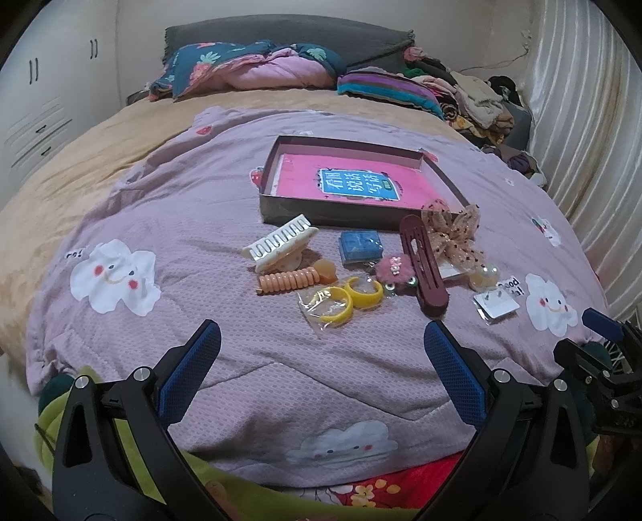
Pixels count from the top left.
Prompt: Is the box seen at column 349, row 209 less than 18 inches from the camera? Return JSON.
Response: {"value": true}

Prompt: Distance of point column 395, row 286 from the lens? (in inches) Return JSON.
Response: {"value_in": 9.3}

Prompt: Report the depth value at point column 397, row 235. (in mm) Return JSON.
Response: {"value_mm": 304}

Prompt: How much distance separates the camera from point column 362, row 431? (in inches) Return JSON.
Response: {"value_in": 6.7}

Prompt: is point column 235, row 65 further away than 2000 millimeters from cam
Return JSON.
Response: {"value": false}

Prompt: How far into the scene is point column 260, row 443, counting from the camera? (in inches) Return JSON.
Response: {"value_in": 6.2}

